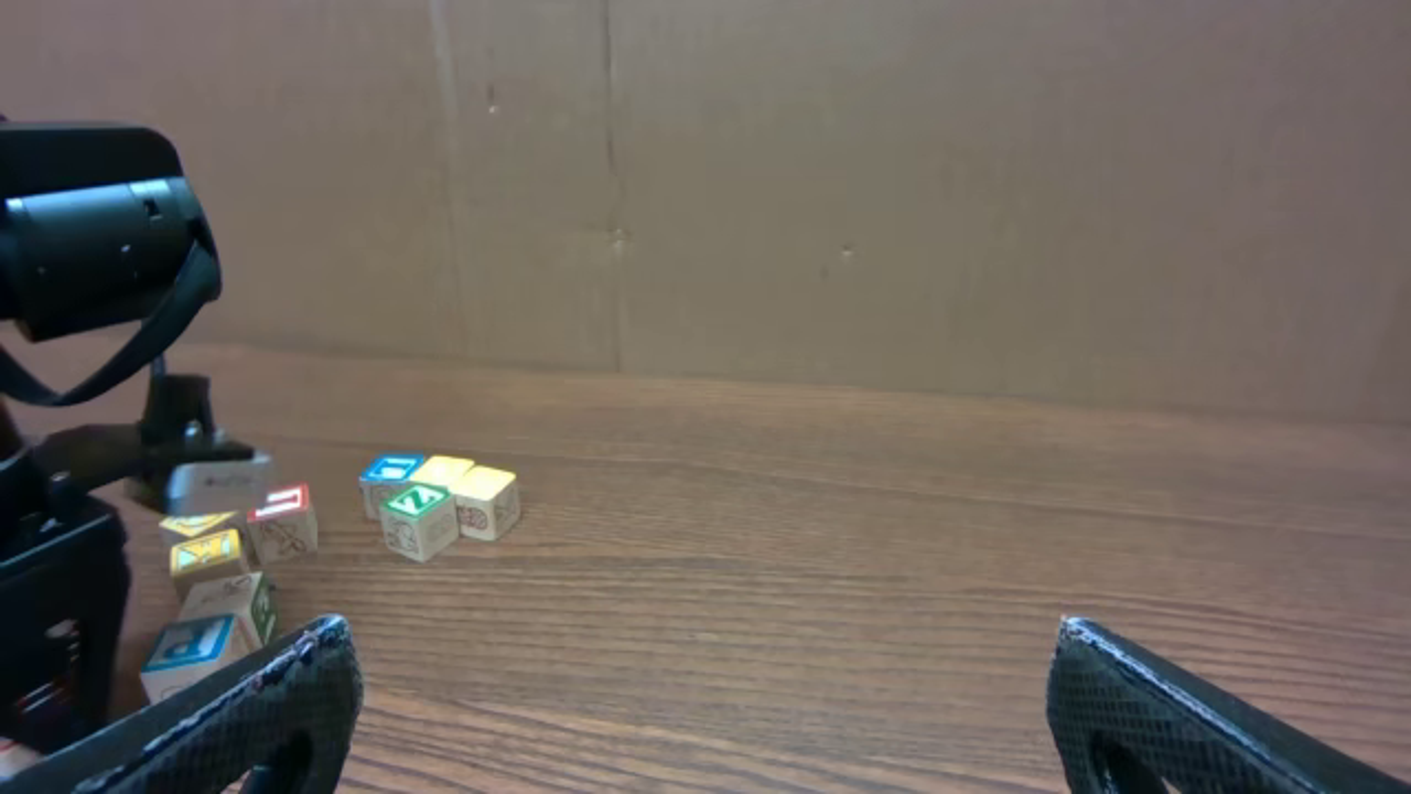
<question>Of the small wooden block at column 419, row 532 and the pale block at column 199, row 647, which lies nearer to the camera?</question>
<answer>pale block</answer>
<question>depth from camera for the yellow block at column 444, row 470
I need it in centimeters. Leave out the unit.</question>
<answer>43.5</answer>
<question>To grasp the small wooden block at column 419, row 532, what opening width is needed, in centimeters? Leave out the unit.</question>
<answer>3.9</answer>
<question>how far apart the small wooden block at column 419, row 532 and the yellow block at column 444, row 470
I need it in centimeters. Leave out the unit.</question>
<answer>4.8</answer>
